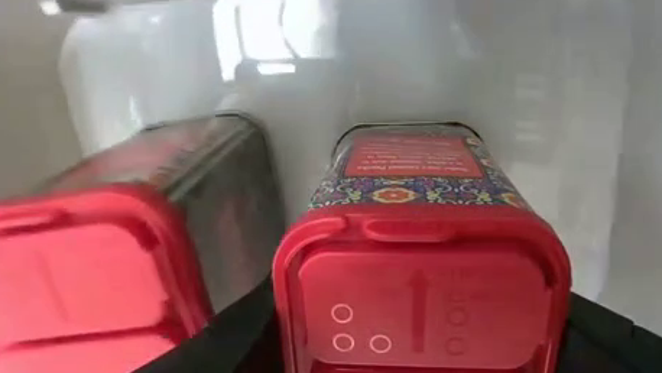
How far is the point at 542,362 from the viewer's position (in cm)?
7.3

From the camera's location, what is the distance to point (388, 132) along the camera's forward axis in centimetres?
13.7

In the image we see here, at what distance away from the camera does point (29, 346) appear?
87 millimetres

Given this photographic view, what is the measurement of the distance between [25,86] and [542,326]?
15.0 centimetres

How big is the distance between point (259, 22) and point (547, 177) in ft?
0.34

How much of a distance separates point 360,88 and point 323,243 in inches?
3.41

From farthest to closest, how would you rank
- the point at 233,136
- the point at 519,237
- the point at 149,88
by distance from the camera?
the point at 149,88
the point at 233,136
the point at 519,237

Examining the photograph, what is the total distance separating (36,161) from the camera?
0.482ft

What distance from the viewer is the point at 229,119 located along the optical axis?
15.1cm

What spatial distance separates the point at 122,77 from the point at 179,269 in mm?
94

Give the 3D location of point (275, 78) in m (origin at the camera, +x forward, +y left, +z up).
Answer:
(0.150, 0.017, 0.034)

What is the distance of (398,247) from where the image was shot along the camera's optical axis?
0.07 metres

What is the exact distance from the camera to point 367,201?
78 mm

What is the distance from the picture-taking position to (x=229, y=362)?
63 mm

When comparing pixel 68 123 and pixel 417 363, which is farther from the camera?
pixel 68 123

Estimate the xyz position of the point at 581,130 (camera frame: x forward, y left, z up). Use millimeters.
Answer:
(147, -81, 18)

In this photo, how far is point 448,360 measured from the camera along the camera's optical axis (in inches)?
2.92

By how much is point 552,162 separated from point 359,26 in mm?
77

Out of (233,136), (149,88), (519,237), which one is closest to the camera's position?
(519,237)

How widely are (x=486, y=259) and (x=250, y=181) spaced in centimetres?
8.4

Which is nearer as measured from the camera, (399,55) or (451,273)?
(451,273)

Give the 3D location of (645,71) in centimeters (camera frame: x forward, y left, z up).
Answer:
(14.0, -9.7, 3.6)

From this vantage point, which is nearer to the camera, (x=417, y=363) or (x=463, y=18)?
(x=417, y=363)
